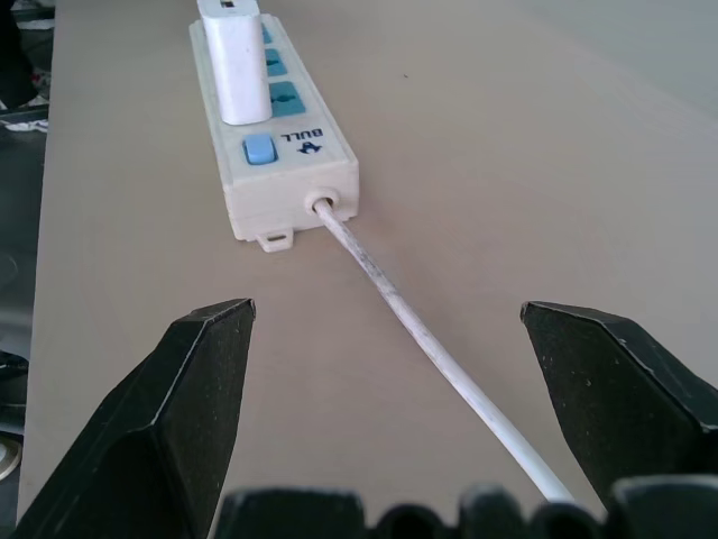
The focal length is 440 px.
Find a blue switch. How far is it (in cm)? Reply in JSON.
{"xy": [258, 147], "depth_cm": 19.3}
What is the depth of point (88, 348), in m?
0.18
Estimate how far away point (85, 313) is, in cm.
18.9
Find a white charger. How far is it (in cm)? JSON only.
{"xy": [235, 63], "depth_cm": 18.6}
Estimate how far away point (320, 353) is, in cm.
17.4
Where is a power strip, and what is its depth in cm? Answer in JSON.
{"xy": [276, 168], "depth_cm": 19.0}
